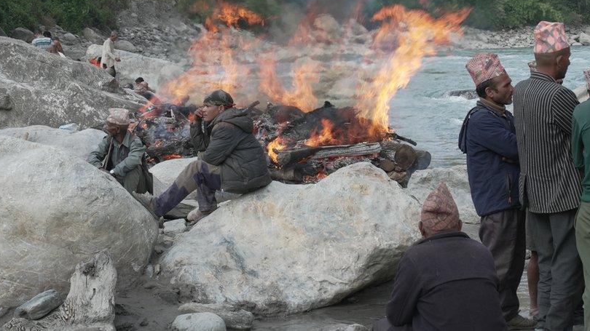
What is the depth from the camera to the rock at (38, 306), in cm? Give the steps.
Edge pixels: (18, 317), (59, 292)
Actual size across the view ≈ 31.9 cm
Size in pixels = √((59 - 18)² + (317 - 292)²) = 48 px
Focal length ≈ 710 px
Depth = focal length · actual size / size in pixels = 710 · 31.9 / 48 = 471.9 cm
